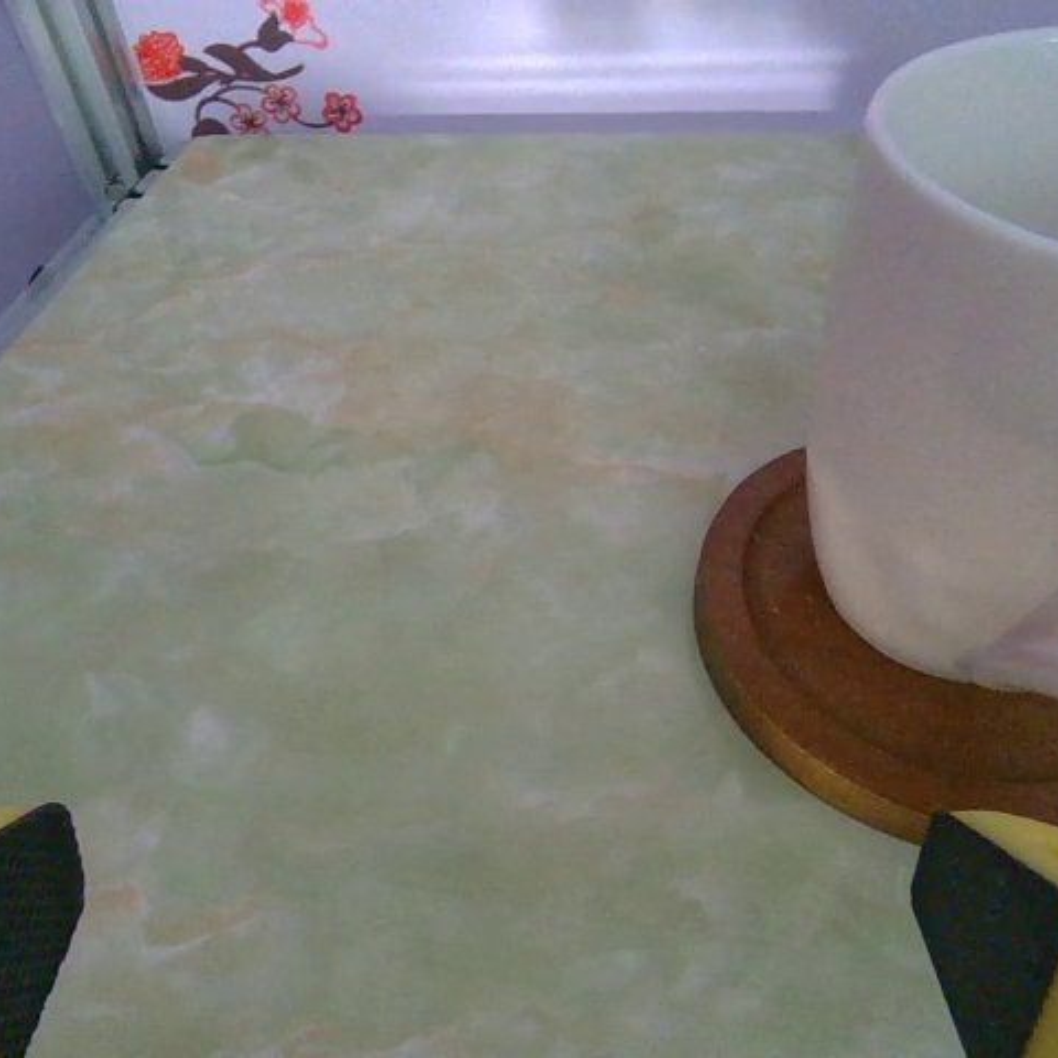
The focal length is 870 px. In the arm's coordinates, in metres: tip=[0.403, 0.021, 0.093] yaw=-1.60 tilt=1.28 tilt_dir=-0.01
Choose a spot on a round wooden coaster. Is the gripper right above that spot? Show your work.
Round wooden coaster: at (858, 706)
Spot straight below the gripper: (522, 1010)
Error right in the picture ≈ 0.070 m
Error up in the picture ≈ 0.052 m
Picture right, in the arm's axes = (cos(yaw), sin(yaw)) = (cos(-1.60), sin(-1.60)) = (-0.029, -1.000)
Picture up, in the arm's axes = (-sin(yaw), cos(yaw)) = (1.000, -0.029)
Move = error right × picture right + error up × picture up = 0.070 × (-0.029, -1.000) + 0.052 × (1.000, -0.029) = (0.050, -0.072) m
Goal = tip + move = (0.403, 0.021) + (0.050, -0.072) = (0.453, -0.051) m
Distance to move = √(0.050² + (-0.072)²) = 0.088 m
Lined up (within 0.02 m)? 0.088 ≥ 0.02, so no
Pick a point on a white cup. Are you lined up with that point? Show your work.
White cup: at (1012, 331)
Spot straight below the gripper: (522, 1010)
Error right in the picture ≈ 0.068 m
Error up in the picture ≈ 0.051 m
Picture right, in the arm's axes = (cos(yaw), sin(yaw)) = (cos(-1.60), sin(-1.60)) = (-0.029, -1.000)
Picture up, in the arm's axes = (-sin(yaw), cos(yaw)) = (1.000, -0.029)
Move = error right × picture right + error up × picture up = 0.068 × (-0.029, -1.000) + 0.051 × (1.000, -0.029) = (0.049, -0.069) m
Goal = tip + move = (0.403, 0.021) + (0.049, -0.069) = (0.452, -0.048) m
Distance to move = √(0.049² + (-0.069)²) = 0.085 m
Lined up (within 0.02 m)? 0.085 ≥ 0.02, so no
